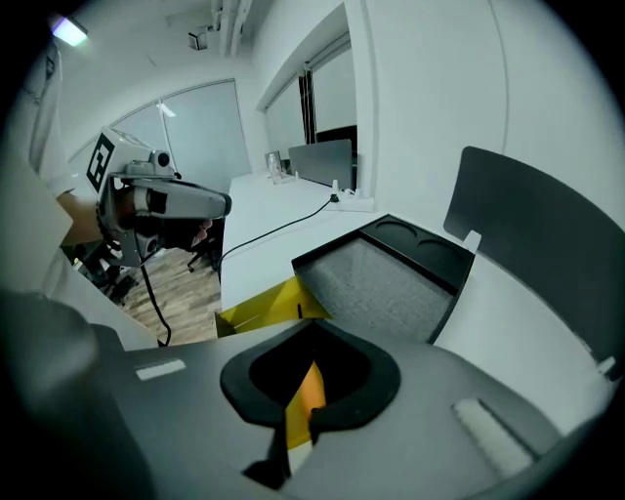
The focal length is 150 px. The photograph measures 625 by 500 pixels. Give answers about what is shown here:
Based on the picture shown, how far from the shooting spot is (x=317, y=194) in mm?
738

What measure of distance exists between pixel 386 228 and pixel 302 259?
181 mm

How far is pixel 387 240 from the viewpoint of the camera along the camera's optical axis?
24.5 cm

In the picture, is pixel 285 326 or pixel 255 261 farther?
pixel 255 261

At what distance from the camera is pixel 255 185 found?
47.59 inches

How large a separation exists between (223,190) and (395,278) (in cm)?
274.8

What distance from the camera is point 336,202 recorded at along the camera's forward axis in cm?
54.0

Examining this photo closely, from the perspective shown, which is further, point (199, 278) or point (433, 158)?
point (199, 278)

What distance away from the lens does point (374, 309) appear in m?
0.163

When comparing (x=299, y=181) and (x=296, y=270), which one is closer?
(x=296, y=270)

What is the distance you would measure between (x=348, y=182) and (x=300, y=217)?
32.1cm

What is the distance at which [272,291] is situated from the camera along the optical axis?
0.227m

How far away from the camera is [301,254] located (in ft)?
1.192

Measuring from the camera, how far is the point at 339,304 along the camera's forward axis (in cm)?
17.6

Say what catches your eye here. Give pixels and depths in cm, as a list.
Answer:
- container (391,279): 19.3 cm

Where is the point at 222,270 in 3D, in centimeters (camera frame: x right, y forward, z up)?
(-23.4, 33.9, -6.2)

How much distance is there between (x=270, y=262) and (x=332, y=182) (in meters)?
0.619

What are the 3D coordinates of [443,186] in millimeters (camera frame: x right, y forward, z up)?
(430, 371, 201)
